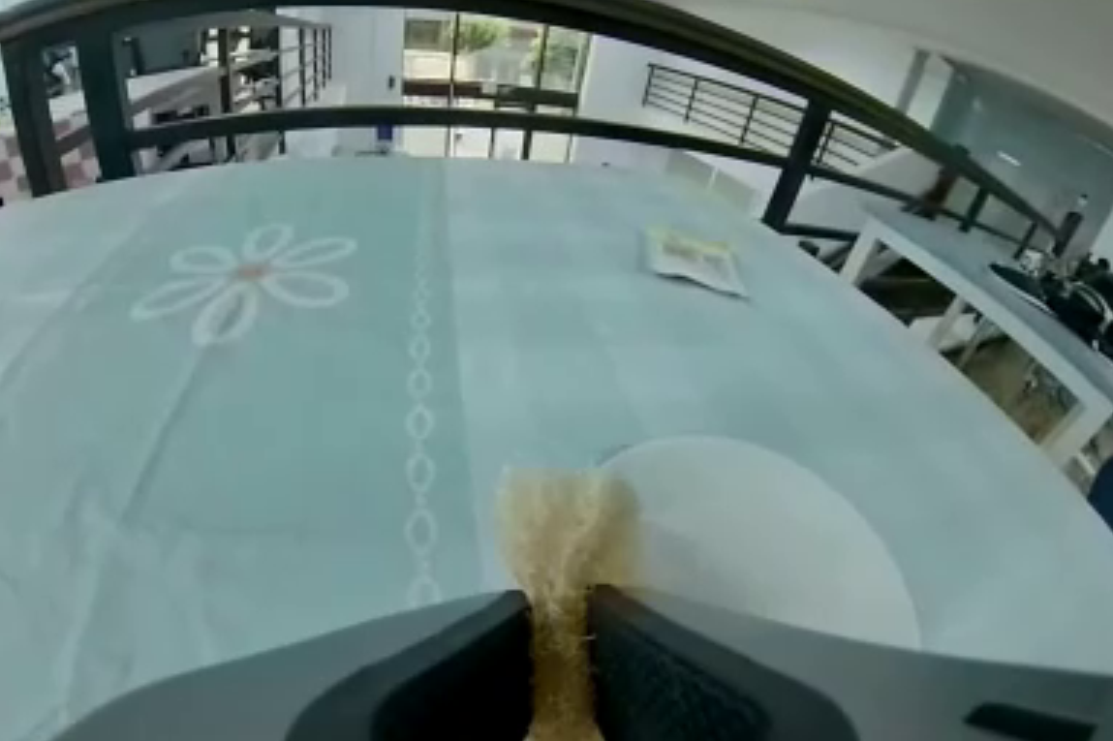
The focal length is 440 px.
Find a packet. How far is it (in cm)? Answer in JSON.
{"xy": [695, 260], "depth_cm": 37.2}
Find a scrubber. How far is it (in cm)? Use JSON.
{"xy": [565, 629], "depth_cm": 10.3}
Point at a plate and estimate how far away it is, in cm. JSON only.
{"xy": [783, 544], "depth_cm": 17.1}
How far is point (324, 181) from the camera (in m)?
0.39
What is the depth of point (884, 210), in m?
1.03
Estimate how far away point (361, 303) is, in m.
0.25
